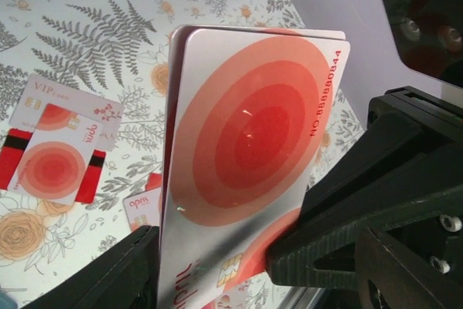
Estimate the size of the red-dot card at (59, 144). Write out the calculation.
Actual size: about 8.5 cm
Edges: (39, 197), (73, 112)
Size in the image = sqrt((73 - 39)^2 + (197 - 112)^2) = 92 px
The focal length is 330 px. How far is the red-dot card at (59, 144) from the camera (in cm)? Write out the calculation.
Distance from the camera = focal length * actual size / size in the image = 330 * 8.5 / 92 = 30.5 cm
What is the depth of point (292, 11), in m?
0.58
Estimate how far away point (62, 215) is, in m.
0.31
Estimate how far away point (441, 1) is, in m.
0.10
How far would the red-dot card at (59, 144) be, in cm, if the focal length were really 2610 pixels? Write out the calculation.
Distance from the camera = focal length * actual size / size in the image = 2610 * 8.5 / 92 = 241.1 cm
